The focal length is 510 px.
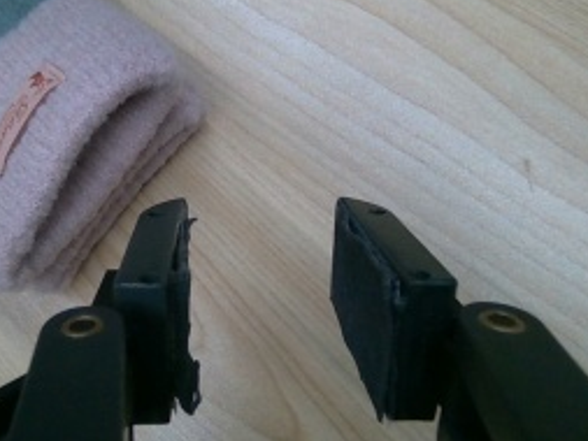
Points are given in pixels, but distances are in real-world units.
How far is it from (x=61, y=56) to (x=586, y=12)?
159mm

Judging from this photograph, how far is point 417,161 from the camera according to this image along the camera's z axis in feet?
0.524

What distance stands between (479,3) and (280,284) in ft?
0.364

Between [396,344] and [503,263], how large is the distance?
3.56 inches

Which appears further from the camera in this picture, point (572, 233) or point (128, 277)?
point (572, 233)

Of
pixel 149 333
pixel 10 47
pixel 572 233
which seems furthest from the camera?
pixel 572 233

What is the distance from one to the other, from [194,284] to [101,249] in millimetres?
32

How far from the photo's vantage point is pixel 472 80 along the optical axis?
165 mm

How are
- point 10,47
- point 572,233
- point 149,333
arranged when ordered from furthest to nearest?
1. point 572,233
2. point 10,47
3. point 149,333

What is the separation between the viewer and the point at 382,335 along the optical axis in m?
0.079

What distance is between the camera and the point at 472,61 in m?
0.166

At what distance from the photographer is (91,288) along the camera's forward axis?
151mm

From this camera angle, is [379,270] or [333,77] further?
[333,77]

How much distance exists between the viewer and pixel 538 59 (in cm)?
16.6

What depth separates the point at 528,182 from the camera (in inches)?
6.24

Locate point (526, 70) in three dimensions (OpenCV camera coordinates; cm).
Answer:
(7.0, -4.6, 16.5)

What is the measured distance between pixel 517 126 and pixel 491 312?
10.4 centimetres

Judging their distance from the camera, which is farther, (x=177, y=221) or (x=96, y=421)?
(x=177, y=221)

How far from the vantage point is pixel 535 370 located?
2.50 inches

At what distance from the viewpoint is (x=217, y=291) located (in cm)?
15.1

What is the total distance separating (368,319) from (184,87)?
0.099 meters

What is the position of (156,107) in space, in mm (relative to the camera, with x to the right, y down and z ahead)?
(-38, -31, 136)

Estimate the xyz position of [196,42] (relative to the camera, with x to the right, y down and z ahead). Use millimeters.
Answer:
(-33, -61, 168)
